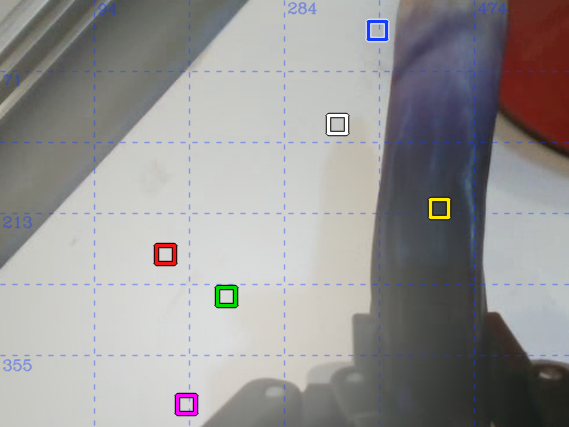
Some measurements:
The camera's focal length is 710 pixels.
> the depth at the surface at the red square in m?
0.456
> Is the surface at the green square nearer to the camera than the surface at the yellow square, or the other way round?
surface at the yellow square
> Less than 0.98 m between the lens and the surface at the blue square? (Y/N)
Y.
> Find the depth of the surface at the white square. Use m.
0.449
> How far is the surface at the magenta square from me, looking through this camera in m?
0.431
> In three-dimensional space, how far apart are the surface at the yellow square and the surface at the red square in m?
0.317
